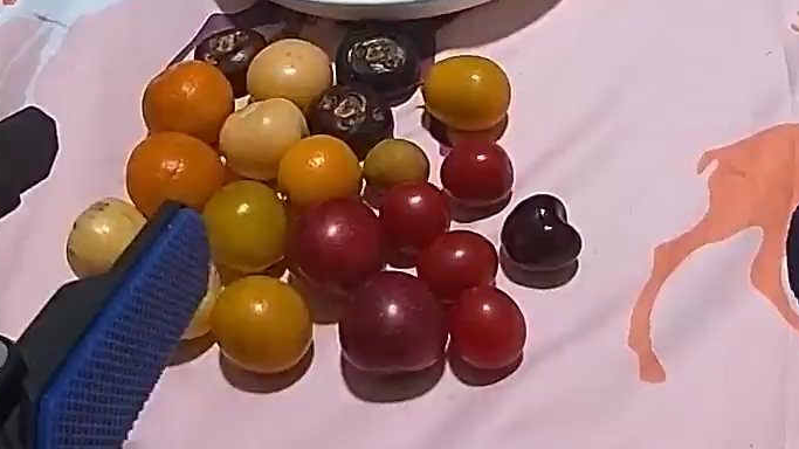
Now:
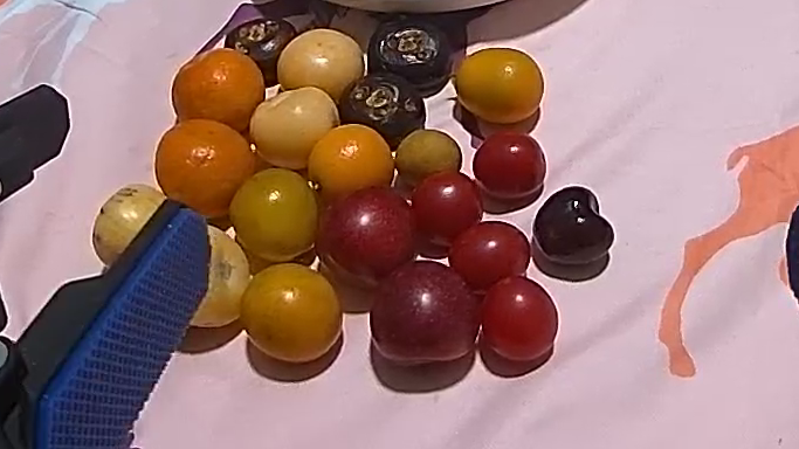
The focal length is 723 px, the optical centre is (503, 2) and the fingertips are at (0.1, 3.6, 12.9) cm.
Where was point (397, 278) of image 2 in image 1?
[365, 288]
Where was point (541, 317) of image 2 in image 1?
[509, 325]
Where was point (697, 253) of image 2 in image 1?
[667, 258]
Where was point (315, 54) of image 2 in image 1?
[284, 64]
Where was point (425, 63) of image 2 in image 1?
[393, 72]
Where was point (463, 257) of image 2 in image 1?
[431, 267]
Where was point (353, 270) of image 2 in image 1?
[322, 281]
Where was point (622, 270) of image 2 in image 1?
[591, 277]
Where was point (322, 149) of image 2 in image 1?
[290, 160]
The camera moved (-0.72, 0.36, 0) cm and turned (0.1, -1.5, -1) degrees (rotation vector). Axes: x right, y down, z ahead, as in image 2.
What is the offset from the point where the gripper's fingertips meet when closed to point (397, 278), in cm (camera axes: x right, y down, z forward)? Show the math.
Same point in image 1: (365, 288)
Lens distortion: too large to triangulate
Depth ~ 23.7 cm
Right of the camera ~ -3.7 cm
Down from the camera ~ 9.6 cm
Offset = (right, down, depth) - fingertips = (-3.7, 9.6, 23.7) - (0.1, 3.6, 12.9) = (-3.8, 6.0, 10.8) cm
Is that point where the fingertips would close? no
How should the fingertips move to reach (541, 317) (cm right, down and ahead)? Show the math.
Same point in image 1: (509, 325)
Lens distortion: too large to triangulate
Depth ~ 23.6 cm
Right of the camera ~ 1.3 cm
Down from the camera ~ 11.0 cm
Offset = (right, down, depth) - fingertips = (1.3, 11.0, 23.6) - (0.1, 3.6, 12.9) = (1.2, 7.4, 10.7) cm
Is that point where the fingertips would close? no
